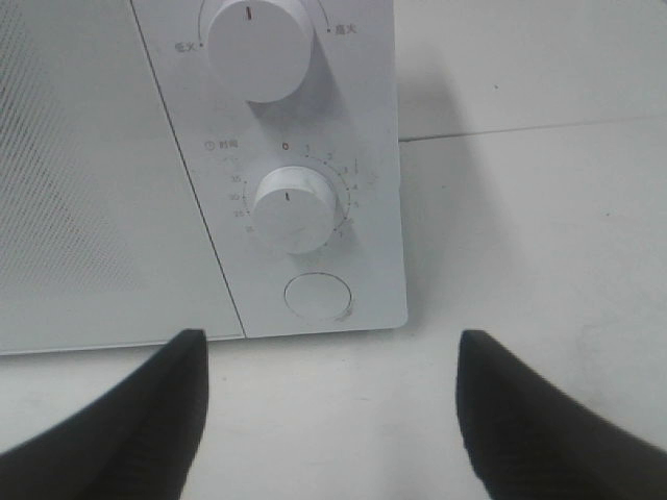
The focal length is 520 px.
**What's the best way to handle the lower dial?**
Grip its sides and twist gently.

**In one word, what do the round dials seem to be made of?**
Plastic

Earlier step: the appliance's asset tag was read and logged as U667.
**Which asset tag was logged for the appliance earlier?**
It was U667.

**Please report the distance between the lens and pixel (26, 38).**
200 mm, roughly.

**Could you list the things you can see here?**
A white microwave-like appliance with two round knobs and a round button sits on a pale surface, with two dark gripper fingers in front.

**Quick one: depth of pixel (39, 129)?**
Close to 224 mm.

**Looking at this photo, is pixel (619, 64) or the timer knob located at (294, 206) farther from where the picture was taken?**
Pixel (619, 64).

